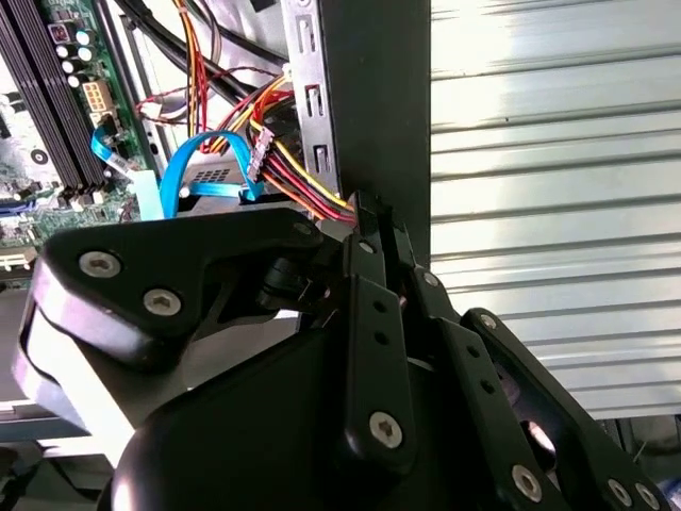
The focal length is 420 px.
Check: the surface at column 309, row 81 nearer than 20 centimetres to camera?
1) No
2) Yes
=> 2
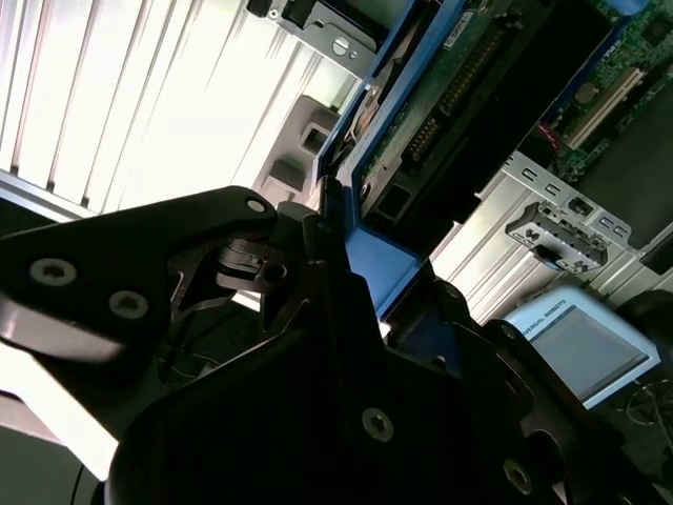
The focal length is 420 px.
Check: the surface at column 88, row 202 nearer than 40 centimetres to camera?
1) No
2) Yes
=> 1
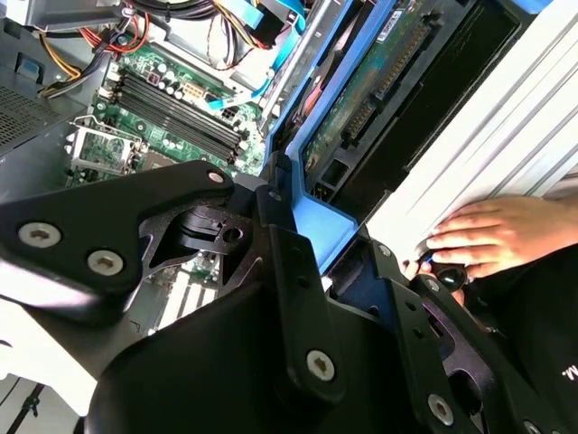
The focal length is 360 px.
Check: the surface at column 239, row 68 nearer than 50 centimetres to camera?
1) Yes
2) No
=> 1
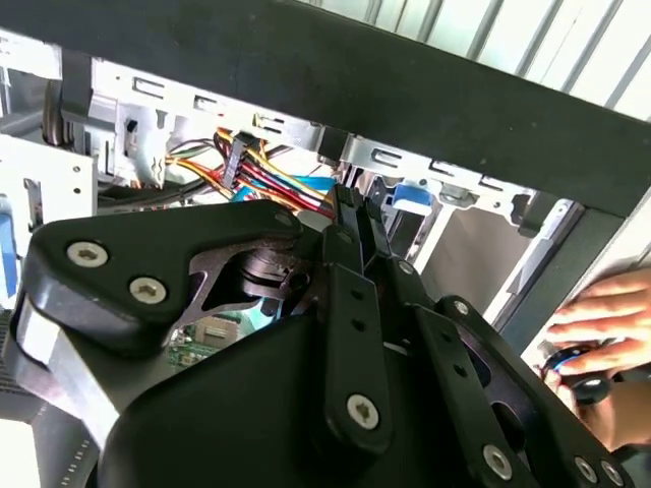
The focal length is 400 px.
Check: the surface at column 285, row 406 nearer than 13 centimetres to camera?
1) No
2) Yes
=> 2
